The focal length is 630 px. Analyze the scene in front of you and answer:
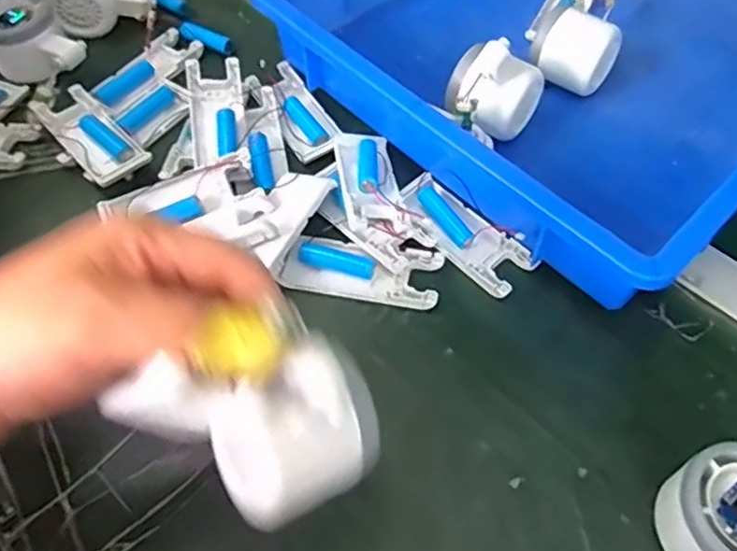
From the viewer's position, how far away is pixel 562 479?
35.1cm

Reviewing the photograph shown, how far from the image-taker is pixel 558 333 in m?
0.391

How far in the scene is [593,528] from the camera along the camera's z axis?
33.8cm

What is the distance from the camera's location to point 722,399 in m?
0.366

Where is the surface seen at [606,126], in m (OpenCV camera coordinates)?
(0.183, -0.115, 0.466)

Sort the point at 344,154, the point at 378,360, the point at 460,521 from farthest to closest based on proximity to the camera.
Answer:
the point at 344,154 → the point at 378,360 → the point at 460,521

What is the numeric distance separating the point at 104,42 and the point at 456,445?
446mm

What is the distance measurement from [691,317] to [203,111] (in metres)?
0.368

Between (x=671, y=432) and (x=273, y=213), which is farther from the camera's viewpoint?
(x=273, y=213)

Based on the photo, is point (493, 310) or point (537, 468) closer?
point (537, 468)

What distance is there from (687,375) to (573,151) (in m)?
0.177

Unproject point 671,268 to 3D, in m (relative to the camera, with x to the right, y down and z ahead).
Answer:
(0.161, -0.004, 0.329)

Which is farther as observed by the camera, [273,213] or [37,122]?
[37,122]

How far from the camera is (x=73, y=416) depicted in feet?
1.199

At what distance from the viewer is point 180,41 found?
1.754 feet

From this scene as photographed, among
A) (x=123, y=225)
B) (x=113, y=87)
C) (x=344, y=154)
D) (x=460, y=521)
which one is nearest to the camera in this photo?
(x=123, y=225)

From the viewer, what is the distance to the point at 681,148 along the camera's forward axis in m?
0.452

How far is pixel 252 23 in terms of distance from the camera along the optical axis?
556 millimetres

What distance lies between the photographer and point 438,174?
45.5 cm

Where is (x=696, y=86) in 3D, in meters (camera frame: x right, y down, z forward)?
(0.269, -0.155, 0.488)

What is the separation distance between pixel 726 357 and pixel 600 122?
0.632 ft

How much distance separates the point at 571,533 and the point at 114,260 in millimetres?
262

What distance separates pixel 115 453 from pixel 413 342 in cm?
17.8
